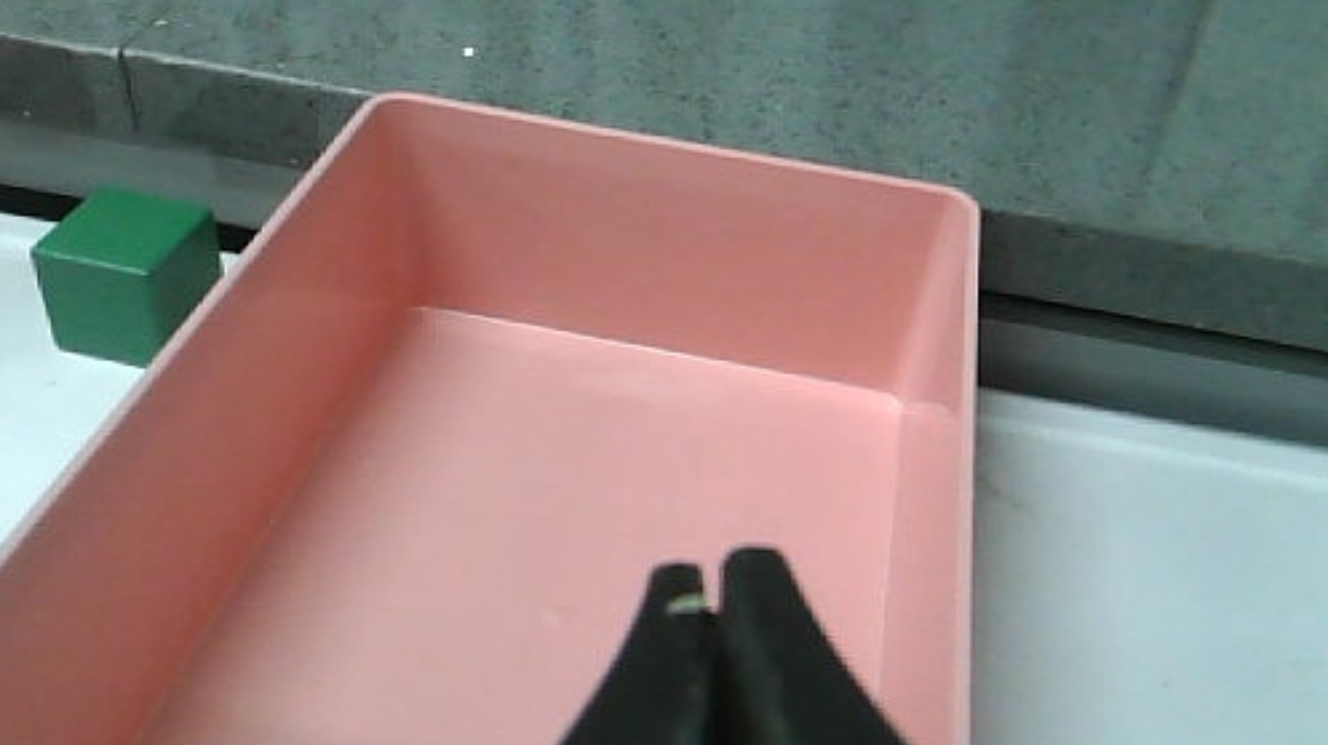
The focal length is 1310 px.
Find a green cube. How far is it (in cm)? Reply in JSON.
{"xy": [126, 263], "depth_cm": 50.2}
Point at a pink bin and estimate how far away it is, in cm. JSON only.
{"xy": [519, 361], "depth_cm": 54.3}
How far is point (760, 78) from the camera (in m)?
0.574
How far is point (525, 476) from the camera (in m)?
0.492
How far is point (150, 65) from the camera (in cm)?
53.1
